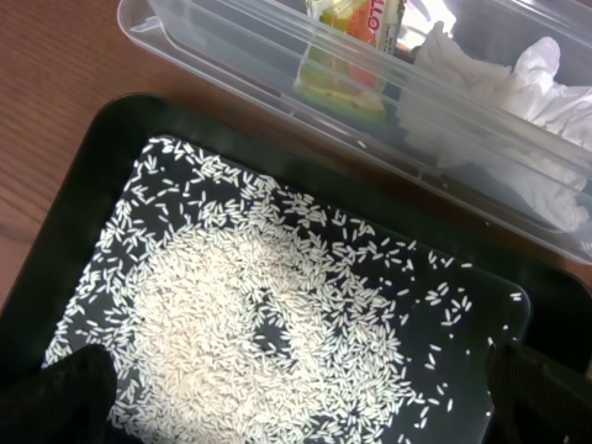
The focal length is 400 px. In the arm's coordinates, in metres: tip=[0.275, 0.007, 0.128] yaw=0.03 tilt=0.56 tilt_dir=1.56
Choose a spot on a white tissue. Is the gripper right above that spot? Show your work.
White tissue: pixel (564, 109)
Where the gripper would land: (289, 305)
Error right in the picture ~ 0.141 m
Error up in the picture ~ 0.105 m
Picture right, in the arm's axes = (cos(yaw), sin(yaw)) = (cos(0.03), sin(0.03)) = (1.000, 0.030)
Picture up, in the arm's axes = (-sin(yaw), cos(yaw)) = (-0.030, 1.000)
Move = error right * picture right + error up * picture up = 0.141 * (1.000, 0.030) + 0.105 * (-0.030, 1.000) = (0.138, 0.109) m
Target = tip + move = (0.275, 0.007) + (0.138, 0.109) = (0.413, 0.116) m
Length of the move = sqrt(0.138**2 + 0.109**2) = 0.176 m
Lined up (within 0.02 m)? 0.176 >= 0.02, so no
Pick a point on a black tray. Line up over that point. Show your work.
Black tray: pixel (139, 117)
Where the gripper would land: (289, 305)
Error right in the picture ~ -0.084 m
Error up in the picture ~ 0.103 m
Picture right, in the arm's axes = (cos(yaw), sin(yaw)) = (cos(0.03), sin(0.03)) = (1.000, 0.030)
Picture up, in the arm's axes = (-sin(yaw), cos(yaw)) = (-0.030, 1.000)
Move = error right * picture right + error up * picture up = -0.084 * (1.000, 0.030) + 0.103 * (-0.030, 1.000) = (-0.087, 0.100) m
Target = tip + move = (0.275, 0.007) + (-0.087, 0.100) = (0.188, 0.107) m
Length of the move = sqrt((-0.087)**2 + 0.100**2) = 0.133 m
Lined up before the move (within 0.02 m)? 0.133 >= 0.02, so no
